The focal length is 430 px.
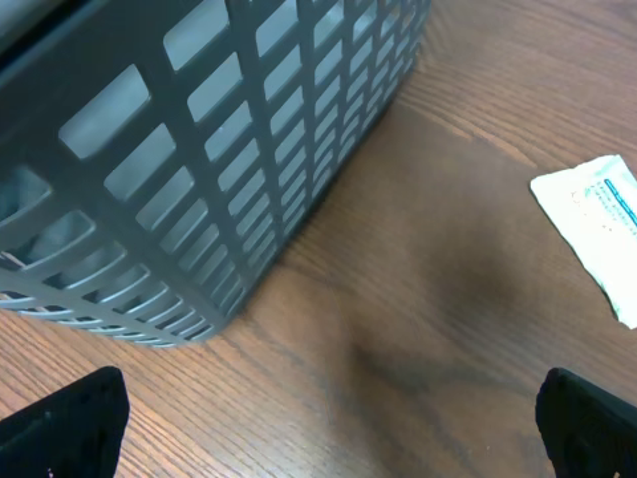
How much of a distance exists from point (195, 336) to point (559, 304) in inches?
10.28

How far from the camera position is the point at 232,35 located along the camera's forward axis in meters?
0.14

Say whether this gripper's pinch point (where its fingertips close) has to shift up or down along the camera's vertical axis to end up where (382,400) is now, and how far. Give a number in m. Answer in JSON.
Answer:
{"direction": "down", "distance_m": 0.077}

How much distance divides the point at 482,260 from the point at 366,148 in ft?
0.46

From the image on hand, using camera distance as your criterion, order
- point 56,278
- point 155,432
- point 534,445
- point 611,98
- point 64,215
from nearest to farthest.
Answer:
point 64,215, point 56,278, point 534,445, point 155,432, point 611,98

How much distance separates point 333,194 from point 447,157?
4.22 inches

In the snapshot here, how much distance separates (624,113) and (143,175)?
43.0 cm

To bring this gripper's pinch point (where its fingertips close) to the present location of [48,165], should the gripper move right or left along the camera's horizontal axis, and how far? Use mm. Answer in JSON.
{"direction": "left", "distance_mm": 68}

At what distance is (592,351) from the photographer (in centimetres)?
29.7

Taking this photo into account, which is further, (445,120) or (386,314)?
(445,120)

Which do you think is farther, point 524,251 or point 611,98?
point 611,98

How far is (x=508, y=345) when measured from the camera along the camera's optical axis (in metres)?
0.30

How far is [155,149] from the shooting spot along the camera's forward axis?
14.0 cm

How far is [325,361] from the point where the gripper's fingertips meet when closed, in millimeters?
219

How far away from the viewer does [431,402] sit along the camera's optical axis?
29.1 centimetres

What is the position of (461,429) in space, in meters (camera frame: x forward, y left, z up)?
(0.282, -0.095, -0.126)

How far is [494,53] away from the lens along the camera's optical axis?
0.43 m

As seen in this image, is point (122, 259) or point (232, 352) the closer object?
point (122, 259)

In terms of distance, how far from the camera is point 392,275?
0.33 metres

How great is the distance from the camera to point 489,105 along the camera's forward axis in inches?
15.82

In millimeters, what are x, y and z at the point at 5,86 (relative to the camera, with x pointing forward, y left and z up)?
(85, 61, 30)

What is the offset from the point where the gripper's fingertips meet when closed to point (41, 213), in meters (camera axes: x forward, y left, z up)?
(0.021, 0.075, 0.041)

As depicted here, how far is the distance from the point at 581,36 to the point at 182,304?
1.546 ft

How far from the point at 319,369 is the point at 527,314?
0.16 m

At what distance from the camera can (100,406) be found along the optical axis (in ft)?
0.29

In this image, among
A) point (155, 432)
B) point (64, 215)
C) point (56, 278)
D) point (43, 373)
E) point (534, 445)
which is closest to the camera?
point (64, 215)

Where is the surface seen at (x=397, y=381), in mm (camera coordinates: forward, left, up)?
(298, -55, -99)
